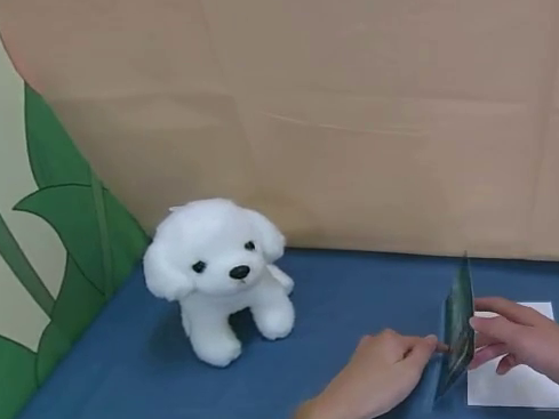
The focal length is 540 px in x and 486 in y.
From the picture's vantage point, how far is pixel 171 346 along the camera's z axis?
2.239 ft

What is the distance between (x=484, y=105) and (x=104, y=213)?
470mm

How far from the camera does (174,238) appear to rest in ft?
1.824

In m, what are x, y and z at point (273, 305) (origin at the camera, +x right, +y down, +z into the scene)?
(-0.006, 0.119, 0.637)

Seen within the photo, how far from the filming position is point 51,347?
2.218 ft

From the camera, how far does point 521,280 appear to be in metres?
0.644

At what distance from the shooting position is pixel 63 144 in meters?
0.669

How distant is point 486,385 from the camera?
0.536 metres

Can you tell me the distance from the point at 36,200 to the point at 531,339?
50.0 cm

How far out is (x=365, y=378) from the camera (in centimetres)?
47.7

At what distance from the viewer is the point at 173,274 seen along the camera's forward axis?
0.552 meters

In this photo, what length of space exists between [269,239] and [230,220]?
0.150 feet

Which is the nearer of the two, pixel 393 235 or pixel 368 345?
pixel 368 345

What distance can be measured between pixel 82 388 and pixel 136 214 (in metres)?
0.237

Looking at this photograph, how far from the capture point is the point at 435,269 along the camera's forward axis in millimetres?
699

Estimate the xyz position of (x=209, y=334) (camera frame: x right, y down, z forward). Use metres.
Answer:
(-0.070, 0.147, 0.624)

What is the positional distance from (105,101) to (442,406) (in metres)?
0.487

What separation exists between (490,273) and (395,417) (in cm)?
24.7

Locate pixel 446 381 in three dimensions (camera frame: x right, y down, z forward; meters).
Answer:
(0.167, 0.202, 0.546)
